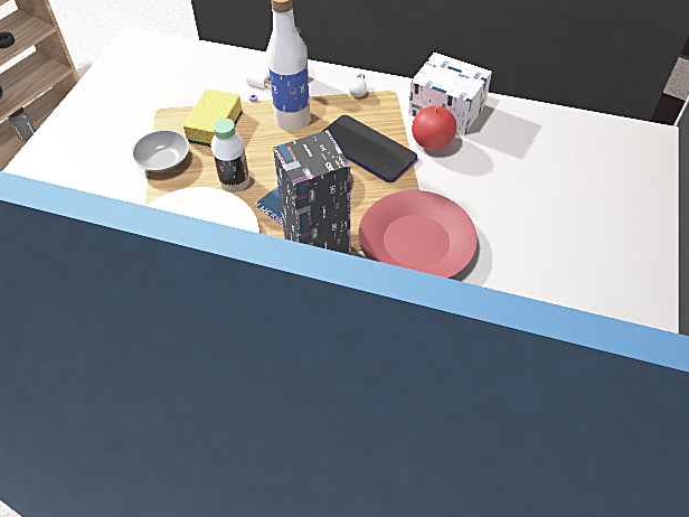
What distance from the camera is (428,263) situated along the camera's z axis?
946 millimetres

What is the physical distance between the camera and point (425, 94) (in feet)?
3.556

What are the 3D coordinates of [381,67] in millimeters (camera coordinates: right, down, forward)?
(86, -437, 1535)

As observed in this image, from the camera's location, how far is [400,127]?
43.98 inches

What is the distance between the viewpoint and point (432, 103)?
1091mm

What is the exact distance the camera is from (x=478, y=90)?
106.5cm

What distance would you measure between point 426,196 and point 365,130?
17.6 cm

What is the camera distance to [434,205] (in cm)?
99.9

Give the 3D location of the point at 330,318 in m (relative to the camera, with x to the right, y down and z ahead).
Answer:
(-0.008, 0.034, 0.383)

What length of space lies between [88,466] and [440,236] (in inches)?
21.82

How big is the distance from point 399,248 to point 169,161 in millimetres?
399

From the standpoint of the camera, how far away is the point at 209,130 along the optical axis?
106.3 cm

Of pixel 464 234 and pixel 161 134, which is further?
pixel 161 134

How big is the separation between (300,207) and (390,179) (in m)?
0.267

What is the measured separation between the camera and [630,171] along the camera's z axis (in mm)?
1053

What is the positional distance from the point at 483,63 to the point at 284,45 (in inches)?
24.00

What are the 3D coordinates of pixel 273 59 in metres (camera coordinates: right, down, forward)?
(-0.107, -0.299, 1.006)

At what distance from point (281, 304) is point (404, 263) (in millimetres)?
572

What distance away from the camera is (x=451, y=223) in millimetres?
982
